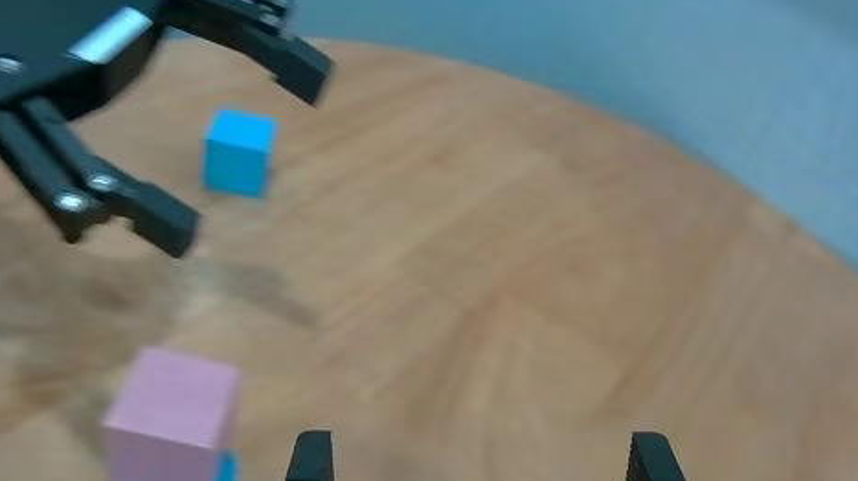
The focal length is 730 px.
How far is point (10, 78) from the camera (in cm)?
19.6
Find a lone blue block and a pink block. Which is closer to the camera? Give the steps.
Lone blue block: pixel (239, 153), depth ≈ 35.9 cm
Pink block: pixel (173, 419), depth ≈ 20.1 cm
Compare the depths: 20.1 < 35.9
Answer: pink block
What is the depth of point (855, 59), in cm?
44.7
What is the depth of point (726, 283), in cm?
42.6
